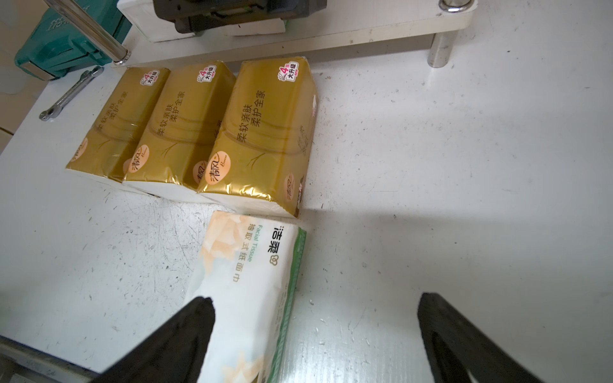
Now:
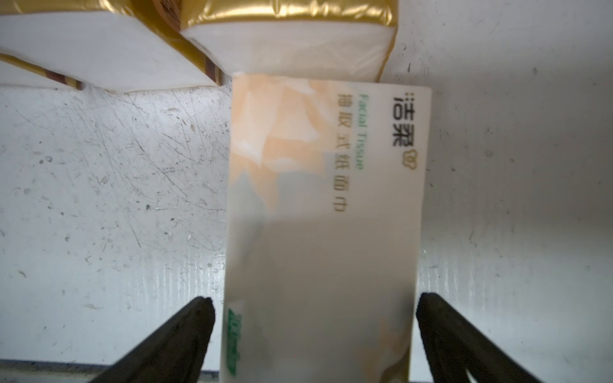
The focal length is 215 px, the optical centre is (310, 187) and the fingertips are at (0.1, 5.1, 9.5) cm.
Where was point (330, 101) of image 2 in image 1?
[245, 226]
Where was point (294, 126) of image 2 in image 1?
[226, 236]
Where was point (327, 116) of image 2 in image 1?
[241, 234]
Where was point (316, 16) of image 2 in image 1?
[241, 195]
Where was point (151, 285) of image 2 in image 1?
[151, 320]
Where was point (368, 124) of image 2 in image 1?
[259, 239]
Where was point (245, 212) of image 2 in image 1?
[198, 277]
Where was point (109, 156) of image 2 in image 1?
[159, 234]
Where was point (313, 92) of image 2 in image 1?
[240, 221]
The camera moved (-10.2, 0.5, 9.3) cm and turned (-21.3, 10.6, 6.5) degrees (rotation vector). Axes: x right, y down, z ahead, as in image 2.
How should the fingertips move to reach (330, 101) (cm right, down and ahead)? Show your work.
In image 1: (245, 226)
Lens distortion: small
Corrected for the turn = (245, 226) rotated by (21.3, -10.6, -6.5) degrees = (199, 155)
Shift in x = 199 - 330 = -131 px
Pixels from centre = 199 - 310 = -111 px
Depth = (focal length * move right - pixels from centre * move ahead) / shift = (215 * (-10.2) - (-111) * 9.3) / (-131) = (-2193 - (-1032.3)) / (-131) = -1160.7 / (-131) = 8.9 cm
Right of the camera ≈ 0.8 cm
Down from the camera ≈ -3.3 cm
Offset = (right, down, depth) - fingertips = (0.8, -3.3, 8.9) - (0.1, 5.1, 9.5) = (0.7, -8.4, -0.6) cm
Between the fingers? no
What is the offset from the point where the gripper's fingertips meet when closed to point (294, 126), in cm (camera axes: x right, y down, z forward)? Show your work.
In image 1: (226, 236)
Lens distortion: small
Corrected for the turn = (226, 236) rotated by (21.3, -10.6, -6.5) degrees = (181, 168)
Shift in x = 181 - 294 = -113 px
Pixels from centre = 181 - 310 = -129 px
Depth = (focal length * move right - pixels from centre * move ahead) / shift = (215 * (-10.2) - (-129) * 9.3) / (-113) = (-2193 - (-1199.7)) / (-113) = -993.3 / (-113) = 8.8 cm
Right of the camera ≈ -0.7 cm
Down from the camera ≈ -2.3 cm
Offset = (right, down, depth) - fingertips = (-0.7, -2.3, 8.8) - (0.1, 5.1, 9.5) = (-0.8, -7.4, -0.7) cm
Between the fingers? no
